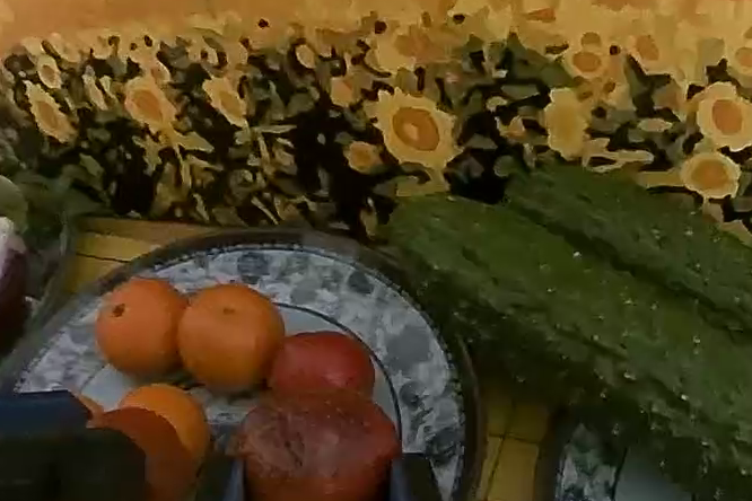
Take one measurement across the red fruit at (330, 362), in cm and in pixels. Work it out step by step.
Real size ≈ 2.9 cm
Opposite edges: (274, 361), (374, 364)
Size in pixels = √((374 - 274)² + (364 - 361)²) = 100 px
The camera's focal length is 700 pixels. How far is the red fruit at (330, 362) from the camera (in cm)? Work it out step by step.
Depth = focal length × real size / size in pixels = 700 × 2.9 / 100 = 20.3 cm
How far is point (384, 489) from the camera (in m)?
0.119
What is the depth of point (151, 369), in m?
0.228
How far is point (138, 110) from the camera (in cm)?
27.2
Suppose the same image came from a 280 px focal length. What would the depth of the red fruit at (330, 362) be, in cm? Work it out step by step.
Depth = focal length × real size / size in pixels = 280 × 2.9 / 100 = 8.1 cm
